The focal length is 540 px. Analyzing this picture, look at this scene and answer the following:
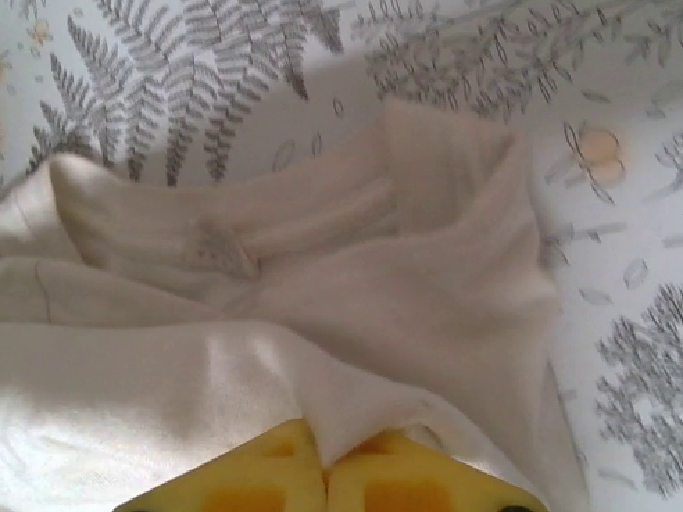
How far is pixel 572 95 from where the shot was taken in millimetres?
158

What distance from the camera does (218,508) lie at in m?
0.070

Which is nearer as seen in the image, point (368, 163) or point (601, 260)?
point (601, 260)

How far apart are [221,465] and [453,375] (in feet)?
0.302

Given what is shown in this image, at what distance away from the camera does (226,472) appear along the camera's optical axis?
7.3 centimetres

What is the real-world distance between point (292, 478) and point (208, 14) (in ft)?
0.588

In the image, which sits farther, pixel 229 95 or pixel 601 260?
pixel 229 95

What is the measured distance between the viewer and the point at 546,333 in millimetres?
153

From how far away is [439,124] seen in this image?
6.44 inches

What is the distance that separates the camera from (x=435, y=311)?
6.13 inches

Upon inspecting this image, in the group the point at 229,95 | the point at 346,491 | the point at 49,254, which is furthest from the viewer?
the point at 49,254

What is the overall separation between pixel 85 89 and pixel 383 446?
8.13 inches

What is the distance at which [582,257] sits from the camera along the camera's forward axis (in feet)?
0.526

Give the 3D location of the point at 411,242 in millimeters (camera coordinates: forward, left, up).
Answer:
(159, -20, 4)

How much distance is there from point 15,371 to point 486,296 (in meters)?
0.143

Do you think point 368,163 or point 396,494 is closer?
point 396,494

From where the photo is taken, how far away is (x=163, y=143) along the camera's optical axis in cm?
21.0

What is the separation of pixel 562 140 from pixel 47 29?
0.703 feet

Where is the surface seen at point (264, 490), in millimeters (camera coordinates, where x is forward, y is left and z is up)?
(71, 10, -31)

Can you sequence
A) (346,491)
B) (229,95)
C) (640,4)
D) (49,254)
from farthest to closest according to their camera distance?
(49,254)
(229,95)
(640,4)
(346,491)

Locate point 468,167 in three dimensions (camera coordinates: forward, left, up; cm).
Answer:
(15.6, -3.6, 2.5)

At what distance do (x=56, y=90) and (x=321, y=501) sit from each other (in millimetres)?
227

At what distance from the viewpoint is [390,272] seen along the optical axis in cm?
16.2
